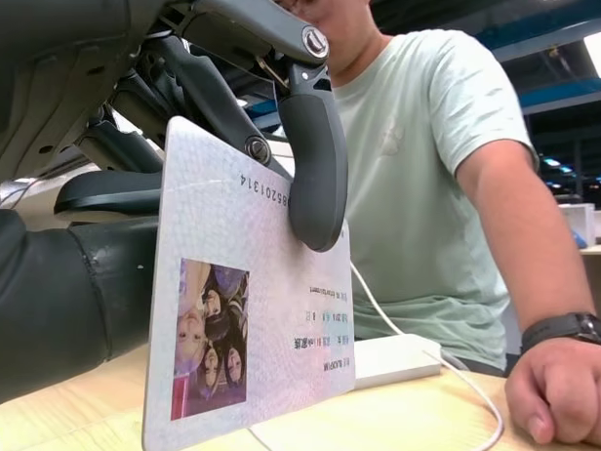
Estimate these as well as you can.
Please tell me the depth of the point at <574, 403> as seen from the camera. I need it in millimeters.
254
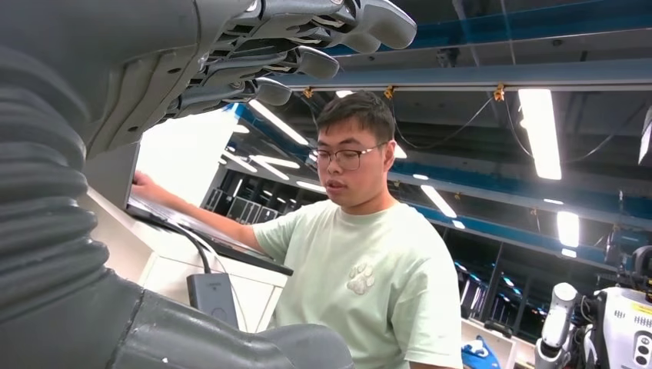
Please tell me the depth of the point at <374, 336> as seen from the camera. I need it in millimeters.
600
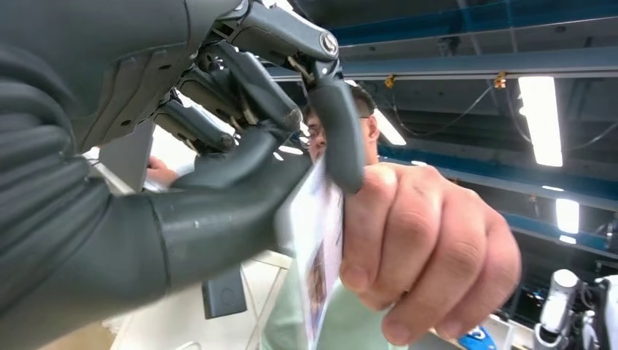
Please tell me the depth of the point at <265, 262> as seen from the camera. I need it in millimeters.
452
